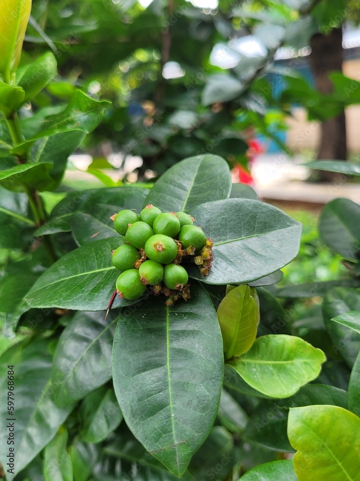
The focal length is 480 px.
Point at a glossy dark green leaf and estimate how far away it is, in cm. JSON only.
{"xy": [170, 375], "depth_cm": 15.3}
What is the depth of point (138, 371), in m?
0.154
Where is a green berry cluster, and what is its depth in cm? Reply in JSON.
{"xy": [157, 253], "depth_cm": 15.2}
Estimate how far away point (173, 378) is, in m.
0.153
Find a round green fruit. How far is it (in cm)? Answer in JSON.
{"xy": [161, 249], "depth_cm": 15.2}
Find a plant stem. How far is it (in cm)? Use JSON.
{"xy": [28, 190], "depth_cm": 20.4}
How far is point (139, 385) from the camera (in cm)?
15.2
